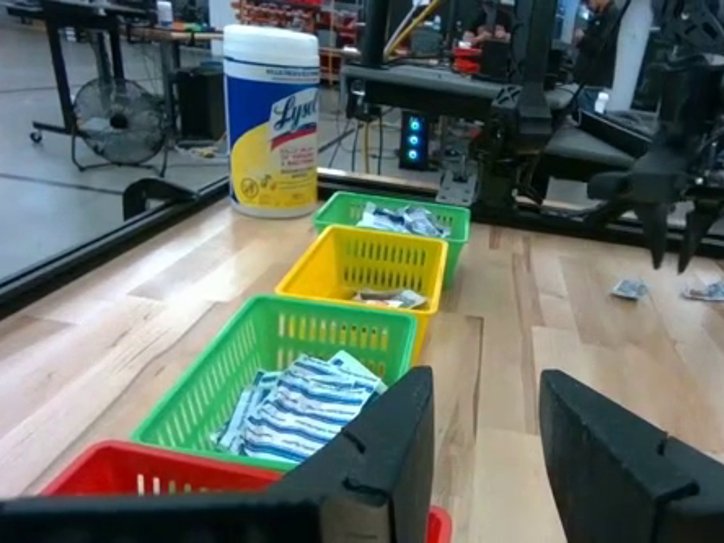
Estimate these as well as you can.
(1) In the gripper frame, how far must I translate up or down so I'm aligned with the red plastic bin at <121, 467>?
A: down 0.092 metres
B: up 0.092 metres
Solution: A: down 0.092 metres
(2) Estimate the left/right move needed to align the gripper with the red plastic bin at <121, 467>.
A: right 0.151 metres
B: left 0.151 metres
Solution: B: left 0.151 metres
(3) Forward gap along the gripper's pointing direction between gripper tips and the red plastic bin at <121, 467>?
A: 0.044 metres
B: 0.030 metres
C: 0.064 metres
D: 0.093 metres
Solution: D: 0.093 metres
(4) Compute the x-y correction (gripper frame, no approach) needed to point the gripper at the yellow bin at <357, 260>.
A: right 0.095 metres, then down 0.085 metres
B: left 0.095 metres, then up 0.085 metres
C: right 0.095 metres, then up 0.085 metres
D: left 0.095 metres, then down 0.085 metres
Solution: D: left 0.095 metres, then down 0.085 metres
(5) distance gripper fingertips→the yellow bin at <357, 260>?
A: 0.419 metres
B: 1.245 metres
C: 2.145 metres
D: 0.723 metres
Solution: A: 0.419 metres
